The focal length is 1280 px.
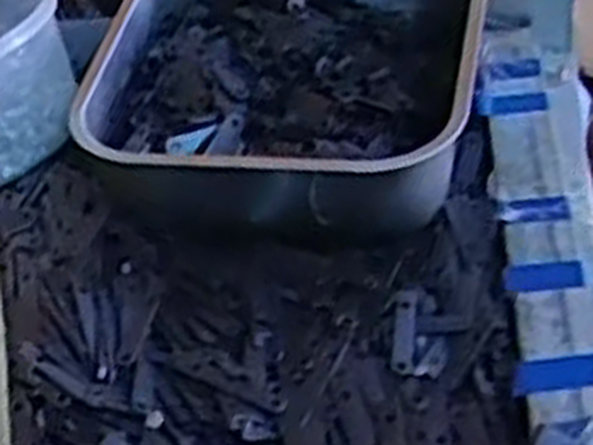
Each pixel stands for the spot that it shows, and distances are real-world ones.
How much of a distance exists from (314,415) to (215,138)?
0.157m

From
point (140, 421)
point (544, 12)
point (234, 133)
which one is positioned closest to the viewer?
point (140, 421)

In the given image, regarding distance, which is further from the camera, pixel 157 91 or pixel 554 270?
pixel 157 91

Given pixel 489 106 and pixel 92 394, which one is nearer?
pixel 92 394

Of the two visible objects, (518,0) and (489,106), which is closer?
(489,106)

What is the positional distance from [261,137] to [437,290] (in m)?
0.110

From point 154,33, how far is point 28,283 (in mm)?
186

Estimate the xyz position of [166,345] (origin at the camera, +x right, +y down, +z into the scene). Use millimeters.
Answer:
(-53, 50, 522)

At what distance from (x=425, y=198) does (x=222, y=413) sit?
0.460 feet

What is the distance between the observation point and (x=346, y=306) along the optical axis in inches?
21.08

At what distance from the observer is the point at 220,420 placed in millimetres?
486

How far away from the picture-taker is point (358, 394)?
0.493 metres

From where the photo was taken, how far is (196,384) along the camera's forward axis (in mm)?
500

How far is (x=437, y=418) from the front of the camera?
48.4 centimetres

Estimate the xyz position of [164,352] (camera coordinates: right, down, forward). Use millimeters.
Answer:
(-54, 53, 518)

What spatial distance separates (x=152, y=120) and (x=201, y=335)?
13.2 centimetres

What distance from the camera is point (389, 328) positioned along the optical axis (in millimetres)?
520

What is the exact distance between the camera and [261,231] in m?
0.576

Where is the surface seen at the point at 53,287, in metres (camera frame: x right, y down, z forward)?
(-0.104, 0.028, 0.545)

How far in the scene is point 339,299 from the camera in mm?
540

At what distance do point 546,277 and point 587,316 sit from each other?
1.05 inches

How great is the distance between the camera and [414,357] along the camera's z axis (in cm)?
50.4

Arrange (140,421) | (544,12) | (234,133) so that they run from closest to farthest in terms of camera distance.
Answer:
1. (140,421)
2. (234,133)
3. (544,12)
